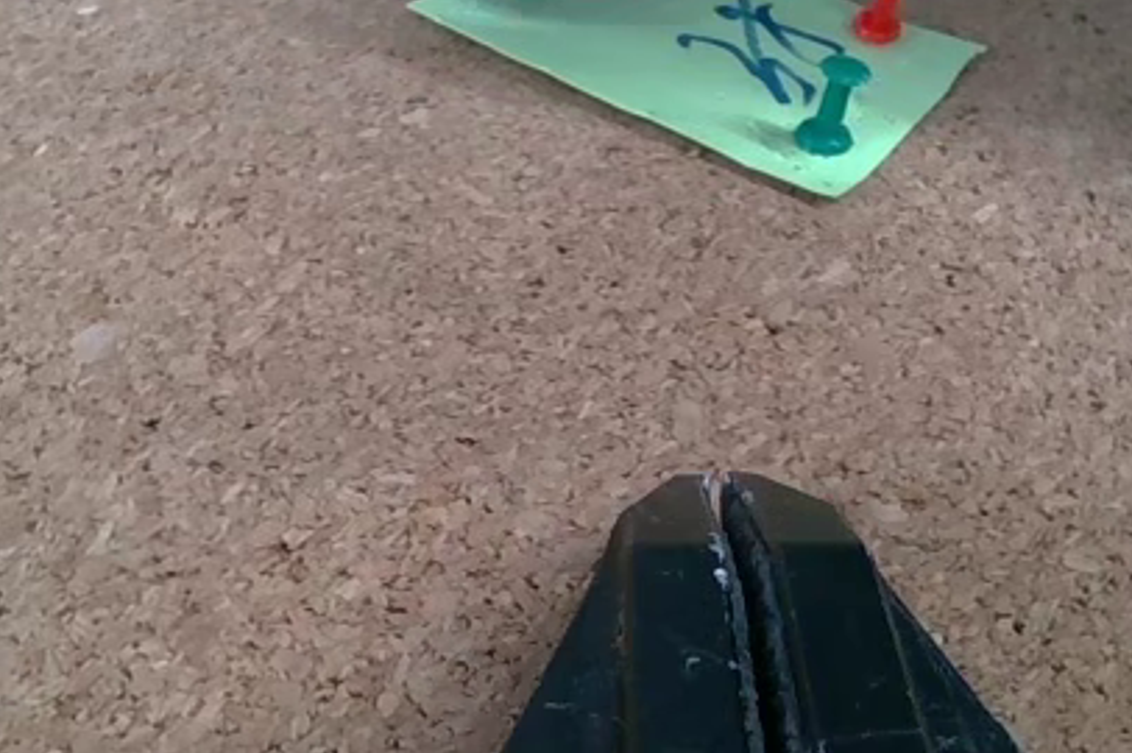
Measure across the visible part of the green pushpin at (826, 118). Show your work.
True size ≈ 1.3 cm
Opposite edges: (820, 156), (837, 57)
Size in pixels = √((837 − 820)² + (156 − 57)²) = 100 px
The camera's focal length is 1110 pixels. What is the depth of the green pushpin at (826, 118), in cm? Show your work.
Distance from the camera = focal length × true size / size in pixels = 1110 × 1.3 / 100 = 14.4 cm
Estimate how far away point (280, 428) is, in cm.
11.3
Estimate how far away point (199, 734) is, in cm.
9.2
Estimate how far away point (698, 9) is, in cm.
17.0
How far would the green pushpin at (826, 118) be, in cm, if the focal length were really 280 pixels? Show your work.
Distance from the camera = focal length × true size / size in pixels = 280 × 1.3 / 100 = 3.6 cm
